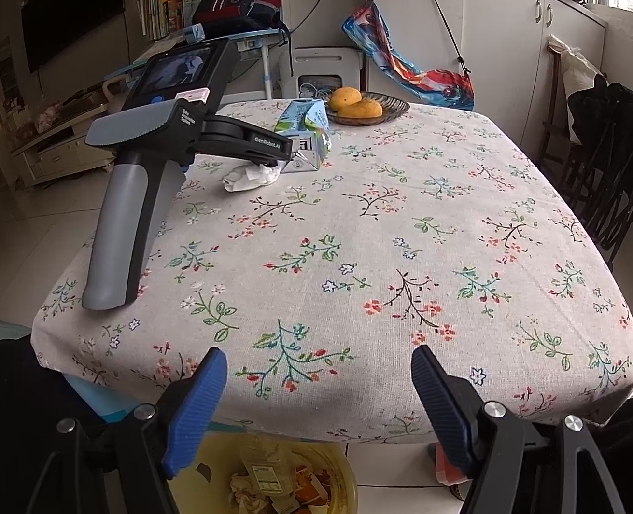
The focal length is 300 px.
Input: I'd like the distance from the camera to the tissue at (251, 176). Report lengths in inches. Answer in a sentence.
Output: In this image, the depth of the tissue at (251, 176) is roughly 9.6 inches.
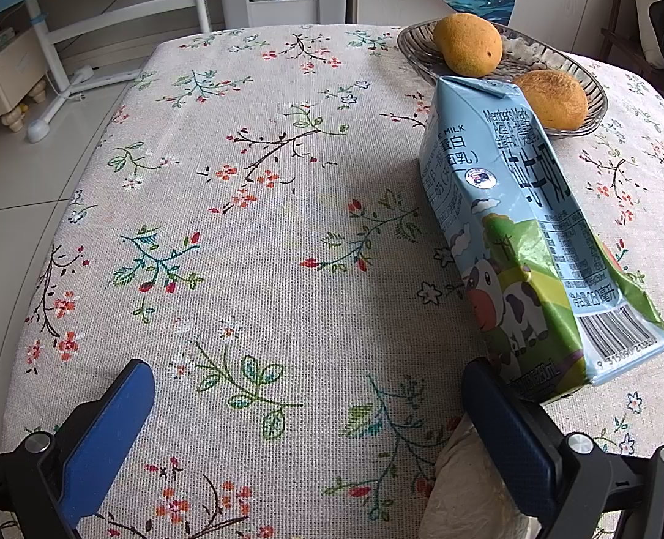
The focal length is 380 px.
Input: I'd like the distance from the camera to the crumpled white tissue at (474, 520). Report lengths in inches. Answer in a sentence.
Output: In this image, the depth of the crumpled white tissue at (474, 520) is roughly 2.9 inches.
